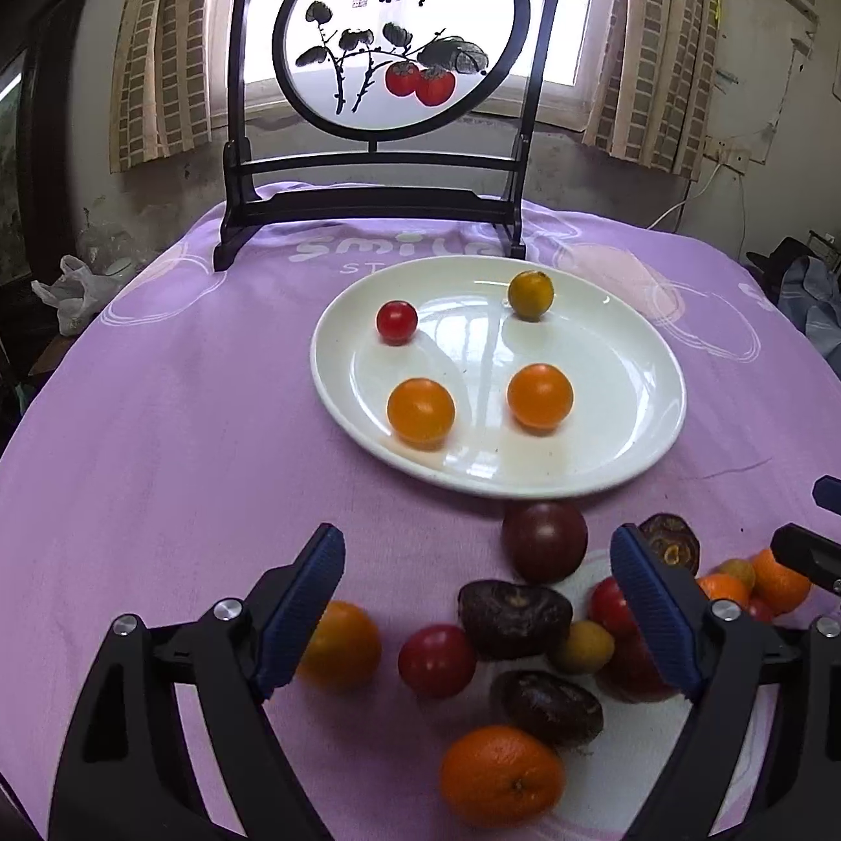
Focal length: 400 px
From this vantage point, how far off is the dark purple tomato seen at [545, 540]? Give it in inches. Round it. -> 7 in
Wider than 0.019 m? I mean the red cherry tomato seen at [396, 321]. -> Yes
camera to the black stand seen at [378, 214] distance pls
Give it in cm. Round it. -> 42 cm
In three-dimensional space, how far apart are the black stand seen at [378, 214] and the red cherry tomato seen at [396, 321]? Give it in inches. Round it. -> 9 in
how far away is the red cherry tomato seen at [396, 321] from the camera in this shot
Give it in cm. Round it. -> 27 cm
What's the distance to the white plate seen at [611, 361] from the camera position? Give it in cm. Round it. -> 30 cm
